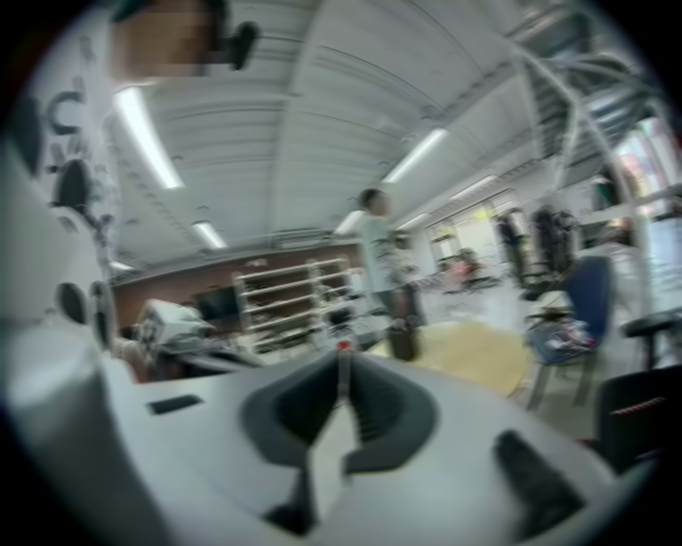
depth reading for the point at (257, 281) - 421 centimetres.
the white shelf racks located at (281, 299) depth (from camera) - 449 centimetres.
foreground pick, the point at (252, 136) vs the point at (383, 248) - The point at (383, 248).
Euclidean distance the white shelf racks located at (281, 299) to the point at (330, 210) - 285 centimetres.
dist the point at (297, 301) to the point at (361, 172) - 377 centimetres.
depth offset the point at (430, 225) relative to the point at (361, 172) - 240 centimetres.
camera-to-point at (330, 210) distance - 395 centimetres.
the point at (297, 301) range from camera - 464 centimetres.
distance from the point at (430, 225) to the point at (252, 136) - 554 centimetres.
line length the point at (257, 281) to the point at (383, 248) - 414 centimetres.
